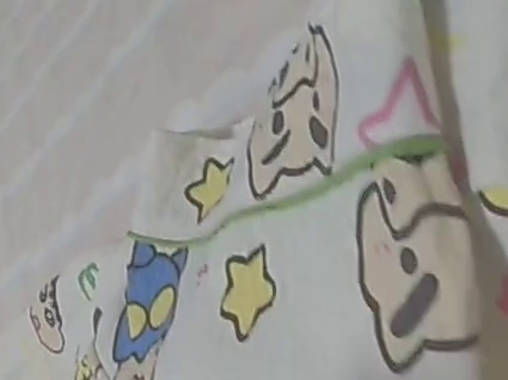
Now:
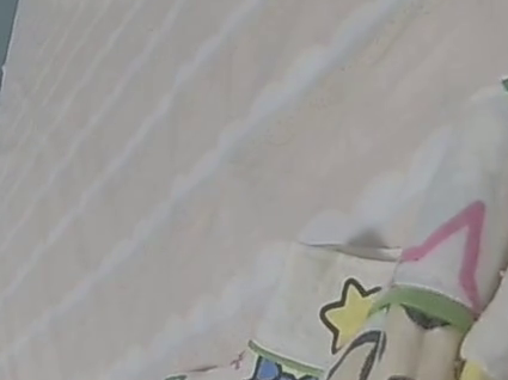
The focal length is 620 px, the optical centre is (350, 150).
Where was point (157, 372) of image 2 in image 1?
[85, 237]
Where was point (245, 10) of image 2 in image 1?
out of view
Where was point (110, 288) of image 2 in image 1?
[51, 161]
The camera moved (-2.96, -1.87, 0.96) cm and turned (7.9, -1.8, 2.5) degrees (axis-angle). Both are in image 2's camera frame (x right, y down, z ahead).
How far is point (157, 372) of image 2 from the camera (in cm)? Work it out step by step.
Match in image 1: (85, 237)
Lens distortion: too large to triangulate
Depth by eye ≈ 28.7 cm
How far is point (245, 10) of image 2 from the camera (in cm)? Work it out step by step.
Match in image 1: out of view, so can't triangulate
Depth by eye ≈ 32.2 cm
